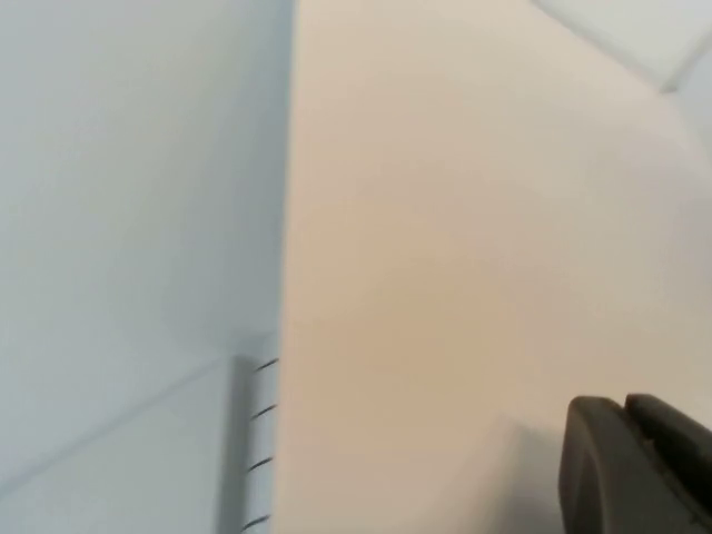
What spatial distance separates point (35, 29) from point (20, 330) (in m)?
0.279

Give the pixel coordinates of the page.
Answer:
(445, 223)

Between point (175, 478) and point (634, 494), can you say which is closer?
point (634, 494)

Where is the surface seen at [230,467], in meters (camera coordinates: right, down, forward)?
(-0.089, 0.141, 0.496)

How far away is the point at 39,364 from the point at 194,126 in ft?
0.976

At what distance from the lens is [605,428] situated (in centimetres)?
9.7

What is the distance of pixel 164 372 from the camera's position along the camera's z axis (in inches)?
22.73

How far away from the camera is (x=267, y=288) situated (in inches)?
19.44

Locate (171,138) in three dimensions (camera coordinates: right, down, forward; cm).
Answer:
(-9.9, -7.6, 37.3)

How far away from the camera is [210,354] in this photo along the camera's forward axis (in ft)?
1.843

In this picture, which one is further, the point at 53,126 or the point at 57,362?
the point at 57,362

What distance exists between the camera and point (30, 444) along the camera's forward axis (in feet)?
2.128

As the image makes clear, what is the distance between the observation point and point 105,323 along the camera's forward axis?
0.516 m

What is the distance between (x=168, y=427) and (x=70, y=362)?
97 millimetres

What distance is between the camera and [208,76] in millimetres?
342

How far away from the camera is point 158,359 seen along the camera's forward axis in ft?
1.853

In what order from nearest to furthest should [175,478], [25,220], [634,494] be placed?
1. [634,494]
2. [25,220]
3. [175,478]

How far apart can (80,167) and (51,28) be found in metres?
0.092
